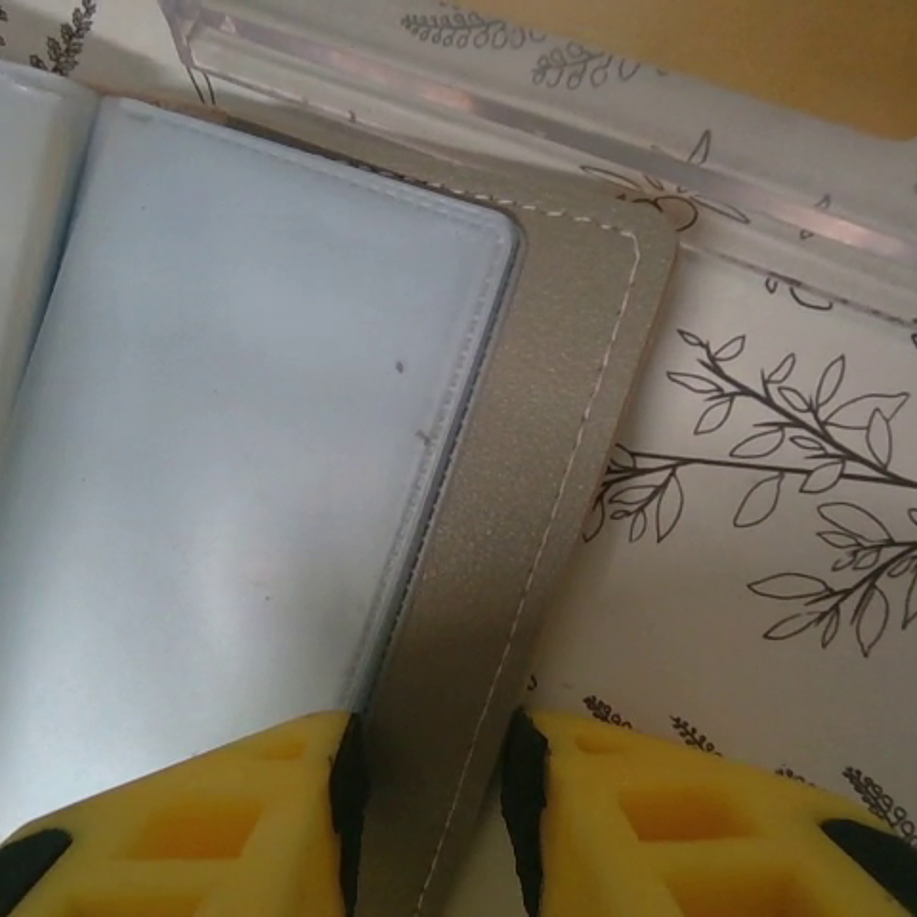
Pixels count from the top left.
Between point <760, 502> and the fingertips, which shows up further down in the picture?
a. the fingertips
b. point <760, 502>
a
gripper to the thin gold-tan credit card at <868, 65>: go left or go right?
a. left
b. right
b
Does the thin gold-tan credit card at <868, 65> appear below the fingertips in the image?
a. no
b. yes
a
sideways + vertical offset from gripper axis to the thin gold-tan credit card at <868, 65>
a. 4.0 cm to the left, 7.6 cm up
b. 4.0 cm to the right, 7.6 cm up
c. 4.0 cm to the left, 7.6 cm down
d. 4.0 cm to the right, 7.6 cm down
b
